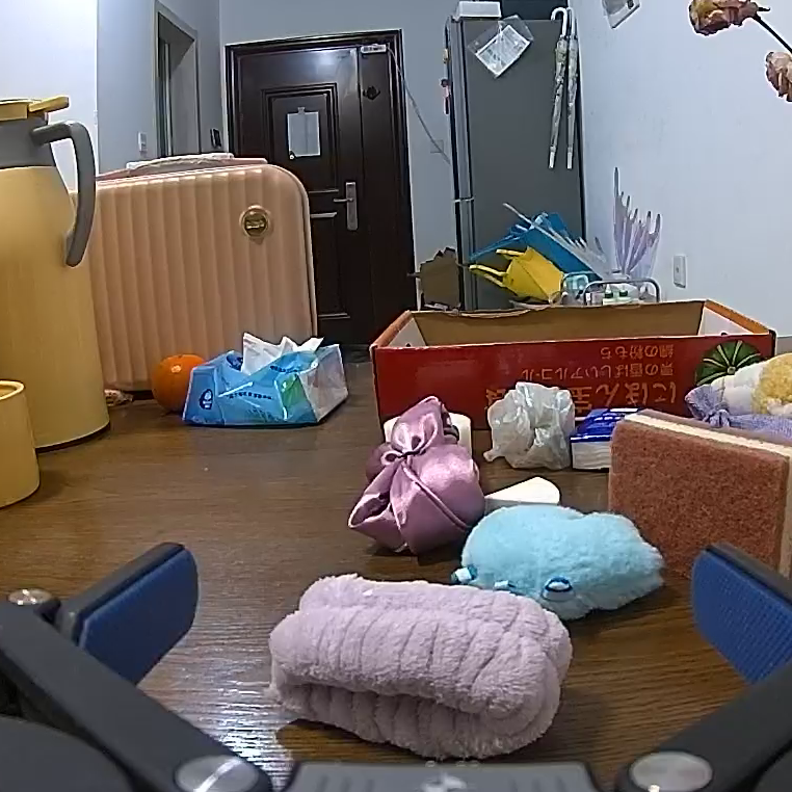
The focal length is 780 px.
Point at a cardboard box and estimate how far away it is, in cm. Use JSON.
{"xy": [633, 352], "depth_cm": 60.5}
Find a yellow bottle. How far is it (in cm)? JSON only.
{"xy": [21, 287], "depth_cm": 58.9}
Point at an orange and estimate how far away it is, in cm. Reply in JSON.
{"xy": [170, 375], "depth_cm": 72.6}
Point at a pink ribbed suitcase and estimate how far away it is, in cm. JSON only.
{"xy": [200, 254], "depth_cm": 77.5}
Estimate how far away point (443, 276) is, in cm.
442.5
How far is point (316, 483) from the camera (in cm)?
52.5
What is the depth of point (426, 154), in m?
4.95
